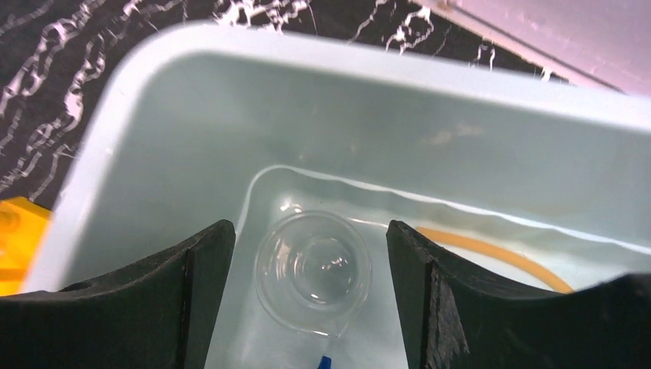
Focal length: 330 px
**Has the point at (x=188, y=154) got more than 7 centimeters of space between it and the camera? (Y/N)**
Y

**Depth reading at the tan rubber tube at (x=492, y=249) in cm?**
approximately 21.8 centimeters

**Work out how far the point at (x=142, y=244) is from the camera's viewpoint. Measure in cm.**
approximately 12.1 centimeters

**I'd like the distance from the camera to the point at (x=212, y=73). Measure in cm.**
approximately 11.4 centimeters

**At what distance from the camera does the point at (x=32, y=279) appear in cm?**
approximately 9.3 centimeters

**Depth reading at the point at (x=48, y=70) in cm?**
approximately 28.8 centimeters

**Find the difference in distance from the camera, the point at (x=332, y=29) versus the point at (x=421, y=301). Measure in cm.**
approximately 17.2 centimeters

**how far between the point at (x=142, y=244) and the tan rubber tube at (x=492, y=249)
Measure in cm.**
approximately 20.2 centimeters

